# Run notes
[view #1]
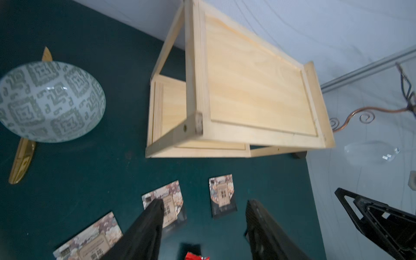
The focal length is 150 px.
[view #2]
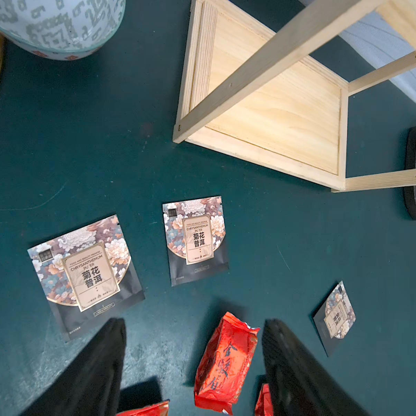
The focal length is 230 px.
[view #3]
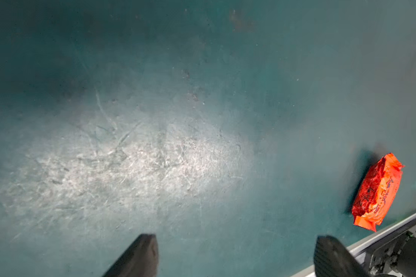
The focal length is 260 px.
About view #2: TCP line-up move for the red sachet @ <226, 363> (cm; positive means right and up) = (3, -18)
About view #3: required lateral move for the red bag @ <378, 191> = right
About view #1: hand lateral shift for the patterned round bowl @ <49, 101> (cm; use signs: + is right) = -26
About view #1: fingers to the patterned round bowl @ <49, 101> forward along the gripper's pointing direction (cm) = 17
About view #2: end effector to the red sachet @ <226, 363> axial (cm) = 9
